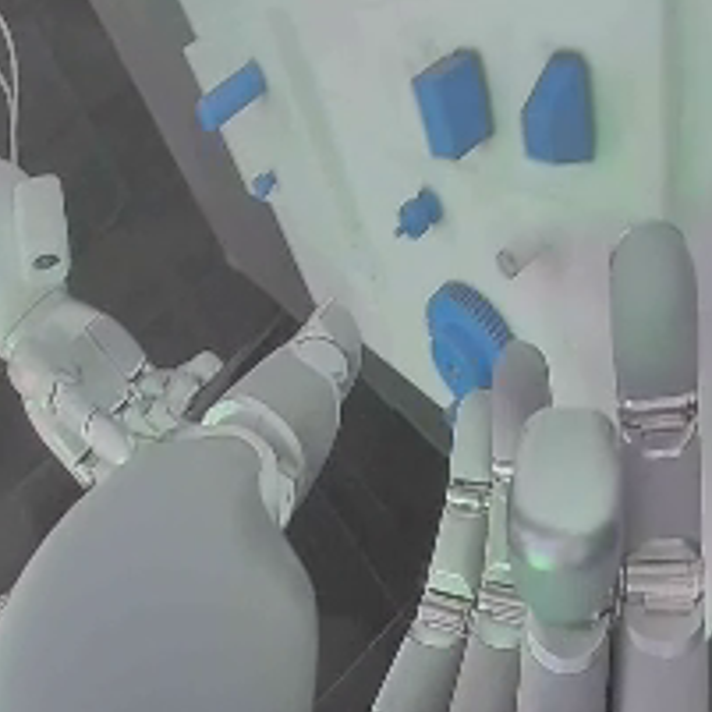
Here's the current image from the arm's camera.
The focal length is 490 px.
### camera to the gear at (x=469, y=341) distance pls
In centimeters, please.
The estimated depth of the gear at (x=469, y=341) from the camera is 20.2 cm.

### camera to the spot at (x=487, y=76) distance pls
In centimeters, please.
The estimated depth of the spot at (x=487, y=76) from the camera is 13.6 cm.

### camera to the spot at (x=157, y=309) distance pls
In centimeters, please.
The estimated depth of the spot at (x=157, y=309) from the camera is 119.8 cm.

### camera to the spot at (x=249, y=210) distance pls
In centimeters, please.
The estimated depth of the spot at (x=249, y=210) from the camera is 50.8 cm.

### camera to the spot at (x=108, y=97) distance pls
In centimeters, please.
The estimated depth of the spot at (x=108, y=97) from the camera is 99.9 cm.

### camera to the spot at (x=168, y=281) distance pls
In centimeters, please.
The estimated depth of the spot at (x=168, y=281) from the camera is 119.5 cm.

